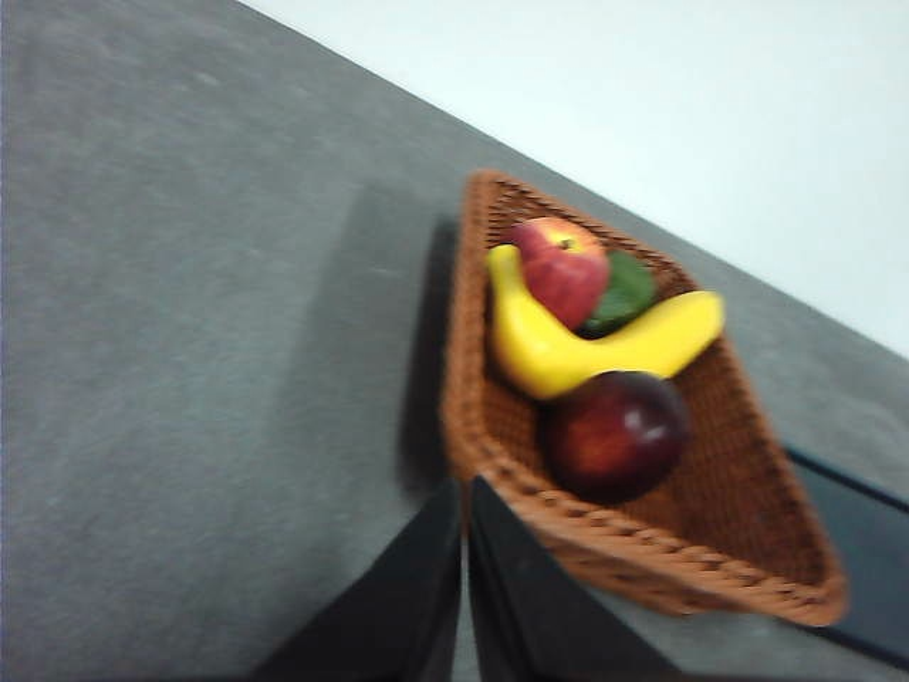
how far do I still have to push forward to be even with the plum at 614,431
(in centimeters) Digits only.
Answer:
16.0
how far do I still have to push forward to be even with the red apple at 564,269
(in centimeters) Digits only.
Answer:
24.5
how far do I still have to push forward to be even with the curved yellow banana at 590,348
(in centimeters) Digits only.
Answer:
22.0
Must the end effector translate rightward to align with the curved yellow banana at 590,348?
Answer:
yes
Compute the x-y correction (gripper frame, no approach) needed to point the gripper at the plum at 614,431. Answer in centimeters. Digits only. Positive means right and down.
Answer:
(6.8, 7.2)
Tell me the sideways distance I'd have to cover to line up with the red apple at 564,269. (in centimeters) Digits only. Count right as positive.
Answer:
5.4
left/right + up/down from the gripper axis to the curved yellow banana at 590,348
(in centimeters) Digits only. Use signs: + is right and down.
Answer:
(6.6, 5.5)
